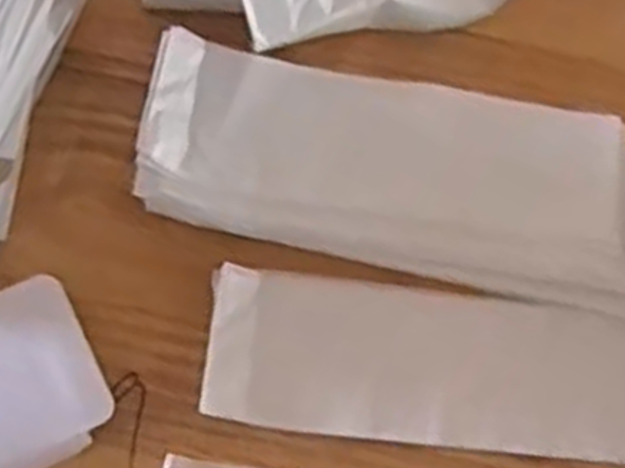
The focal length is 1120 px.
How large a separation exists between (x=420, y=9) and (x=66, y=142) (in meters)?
0.208

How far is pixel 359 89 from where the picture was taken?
607mm

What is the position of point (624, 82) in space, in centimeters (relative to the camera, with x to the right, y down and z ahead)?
(18.0, -8.7, 64.8)

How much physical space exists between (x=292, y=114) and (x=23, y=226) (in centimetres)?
15.3

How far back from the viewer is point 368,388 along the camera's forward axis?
0.562 meters

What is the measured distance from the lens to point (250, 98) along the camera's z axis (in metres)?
0.600

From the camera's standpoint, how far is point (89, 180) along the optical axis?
0.605 m

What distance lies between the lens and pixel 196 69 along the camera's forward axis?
602mm

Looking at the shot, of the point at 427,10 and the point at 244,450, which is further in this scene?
the point at 427,10

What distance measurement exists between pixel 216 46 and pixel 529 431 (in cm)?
26.1

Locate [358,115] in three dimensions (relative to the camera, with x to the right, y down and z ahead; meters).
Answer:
(0.025, -0.063, 0.604)

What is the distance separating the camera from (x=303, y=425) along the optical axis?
1.811 ft

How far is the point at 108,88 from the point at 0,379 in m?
0.184

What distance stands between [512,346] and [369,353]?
7.3 centimetres

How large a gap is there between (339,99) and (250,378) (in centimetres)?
15.7

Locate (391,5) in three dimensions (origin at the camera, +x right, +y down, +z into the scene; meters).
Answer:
(0.043, -0.125, 0.623)

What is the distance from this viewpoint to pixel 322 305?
578 millimetres

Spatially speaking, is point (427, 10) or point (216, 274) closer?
point (216, 274)

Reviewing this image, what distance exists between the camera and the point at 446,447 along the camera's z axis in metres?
0.549

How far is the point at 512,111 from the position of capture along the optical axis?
601mm
